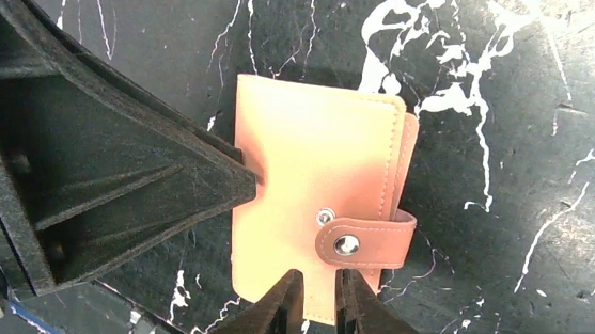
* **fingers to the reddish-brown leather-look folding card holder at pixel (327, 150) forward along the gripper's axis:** 4.6 cm.
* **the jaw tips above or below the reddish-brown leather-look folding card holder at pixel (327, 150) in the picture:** Below.
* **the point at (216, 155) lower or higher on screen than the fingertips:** Higher.
